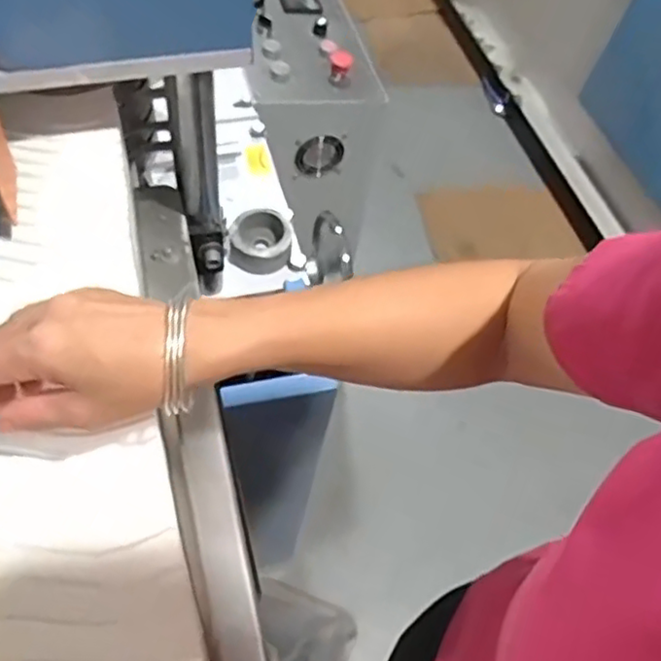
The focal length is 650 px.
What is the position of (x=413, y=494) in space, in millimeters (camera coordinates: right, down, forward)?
(177, 353, 1440)

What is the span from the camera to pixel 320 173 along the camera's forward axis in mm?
1157

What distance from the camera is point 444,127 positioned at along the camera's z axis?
2027mm

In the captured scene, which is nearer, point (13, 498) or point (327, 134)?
point (13, 498)

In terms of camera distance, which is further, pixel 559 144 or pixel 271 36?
pixel 559 144

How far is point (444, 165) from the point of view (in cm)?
206.3

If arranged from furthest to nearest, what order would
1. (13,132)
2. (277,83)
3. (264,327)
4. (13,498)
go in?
(277,83), (13,132), (13,498), (264,327)

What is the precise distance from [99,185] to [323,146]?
64.3 centimetres

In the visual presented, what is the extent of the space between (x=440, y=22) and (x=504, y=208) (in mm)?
761

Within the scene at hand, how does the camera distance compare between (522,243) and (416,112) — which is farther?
(522,243)

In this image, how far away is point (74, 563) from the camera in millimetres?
369

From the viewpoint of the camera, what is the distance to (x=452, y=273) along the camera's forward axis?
0.40 metres

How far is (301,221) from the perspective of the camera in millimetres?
1194

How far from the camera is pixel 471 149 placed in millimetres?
2067

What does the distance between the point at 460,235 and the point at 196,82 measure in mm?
1737

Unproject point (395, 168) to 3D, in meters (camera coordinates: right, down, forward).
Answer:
(0.195, -0.499, 2.026)

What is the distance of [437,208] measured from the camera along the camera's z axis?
2.12 meters

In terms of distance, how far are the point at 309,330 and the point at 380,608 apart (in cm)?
117.9

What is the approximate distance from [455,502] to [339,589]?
1.010 feet

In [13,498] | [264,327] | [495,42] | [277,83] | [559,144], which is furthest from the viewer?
[495,42]

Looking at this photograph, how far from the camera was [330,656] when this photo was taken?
2.175 ft

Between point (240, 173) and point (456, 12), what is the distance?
5.540 ft

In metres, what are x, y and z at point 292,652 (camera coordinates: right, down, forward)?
(-0.039, 0.317, 0.648)
